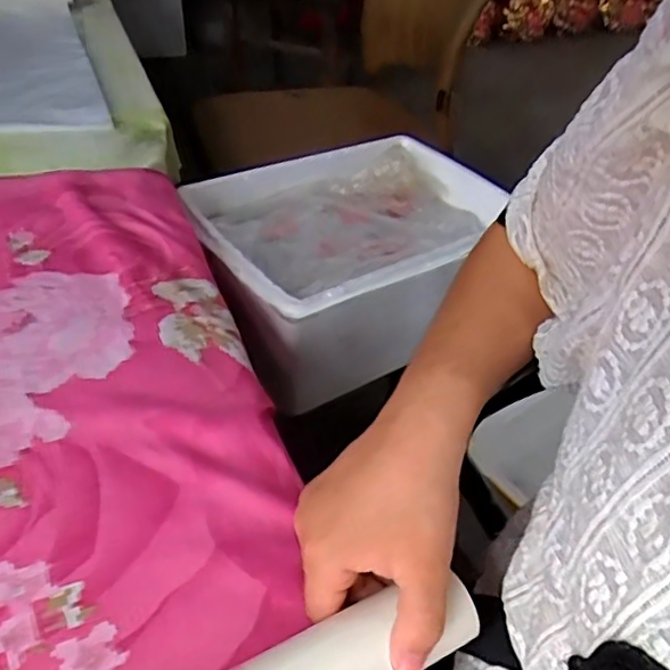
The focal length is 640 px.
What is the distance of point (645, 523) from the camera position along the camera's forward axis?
0.720 ft

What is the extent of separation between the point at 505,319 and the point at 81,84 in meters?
0.674

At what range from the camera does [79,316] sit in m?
0.491

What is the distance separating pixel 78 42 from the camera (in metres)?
0.936

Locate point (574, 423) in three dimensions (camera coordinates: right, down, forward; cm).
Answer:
(10.7, 3.9, 28.4)

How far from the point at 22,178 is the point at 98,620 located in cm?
46.6

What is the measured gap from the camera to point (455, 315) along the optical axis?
365mm

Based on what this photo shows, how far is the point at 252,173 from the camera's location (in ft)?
2.538

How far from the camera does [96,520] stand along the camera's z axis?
1.188 feet

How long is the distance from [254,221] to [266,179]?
0.060 m

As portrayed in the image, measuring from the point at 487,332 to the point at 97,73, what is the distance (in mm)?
721

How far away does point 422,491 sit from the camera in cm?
29.2

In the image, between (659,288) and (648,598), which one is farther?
(659,288)

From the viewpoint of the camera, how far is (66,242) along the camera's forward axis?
1.835ft

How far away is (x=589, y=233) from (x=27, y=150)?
60.3cm

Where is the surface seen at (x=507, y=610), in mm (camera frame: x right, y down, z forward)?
(86, 137, 318)

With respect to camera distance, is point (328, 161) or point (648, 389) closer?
point (648, 389)

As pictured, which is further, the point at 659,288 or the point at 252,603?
the point at 252,603

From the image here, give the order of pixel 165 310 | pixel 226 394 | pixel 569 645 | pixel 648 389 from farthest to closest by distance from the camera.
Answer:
pixel 165 310
pixel 226 394
pixel 569 645
pixel 648 389

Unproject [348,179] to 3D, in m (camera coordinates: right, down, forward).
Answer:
(0.017, -0.207, 0.848)

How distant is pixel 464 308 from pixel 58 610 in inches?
10.53

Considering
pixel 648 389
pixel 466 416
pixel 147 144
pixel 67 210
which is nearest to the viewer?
pixel 648 389

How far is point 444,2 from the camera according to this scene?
1157 mm
